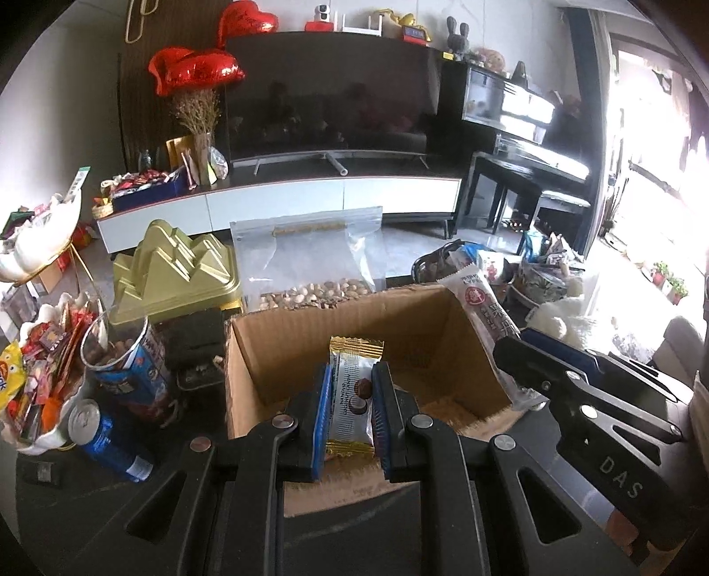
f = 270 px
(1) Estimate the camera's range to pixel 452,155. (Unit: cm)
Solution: 138.1
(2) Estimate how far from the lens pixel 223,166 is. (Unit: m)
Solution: 1.148
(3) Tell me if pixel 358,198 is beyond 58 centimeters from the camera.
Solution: Yes
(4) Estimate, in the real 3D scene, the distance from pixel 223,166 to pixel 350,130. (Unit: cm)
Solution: 70.9
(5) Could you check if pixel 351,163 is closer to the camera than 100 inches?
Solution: Yes
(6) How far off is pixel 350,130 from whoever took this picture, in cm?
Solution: 129.1
